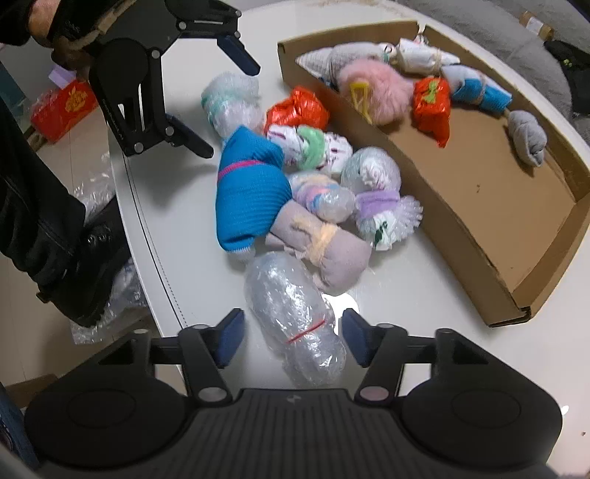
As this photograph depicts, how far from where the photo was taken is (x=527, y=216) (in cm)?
16.3

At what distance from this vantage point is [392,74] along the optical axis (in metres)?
0.165

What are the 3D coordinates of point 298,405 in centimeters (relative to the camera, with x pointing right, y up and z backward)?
(0.0, -3.4, -5.3)

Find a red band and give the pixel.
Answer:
(311, 328)

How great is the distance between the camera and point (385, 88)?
16.1cm

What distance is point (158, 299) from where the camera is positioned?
16.0 cm

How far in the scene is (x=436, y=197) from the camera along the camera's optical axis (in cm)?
13.2

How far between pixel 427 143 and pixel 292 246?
140mm

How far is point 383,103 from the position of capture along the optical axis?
163 millimetres

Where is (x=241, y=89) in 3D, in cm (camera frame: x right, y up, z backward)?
(-4.3, 12.1, -17.5)

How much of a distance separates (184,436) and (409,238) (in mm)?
158

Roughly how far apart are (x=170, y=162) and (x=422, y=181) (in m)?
0.192

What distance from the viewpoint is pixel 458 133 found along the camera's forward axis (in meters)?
0.191

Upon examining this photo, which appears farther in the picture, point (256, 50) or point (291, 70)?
point (256, 50)

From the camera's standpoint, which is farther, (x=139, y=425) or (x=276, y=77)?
(x=276, y=77)

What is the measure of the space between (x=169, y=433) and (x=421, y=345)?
7.5cm

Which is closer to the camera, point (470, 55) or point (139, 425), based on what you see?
point (139, 425)

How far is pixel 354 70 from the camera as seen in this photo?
0.534 feet
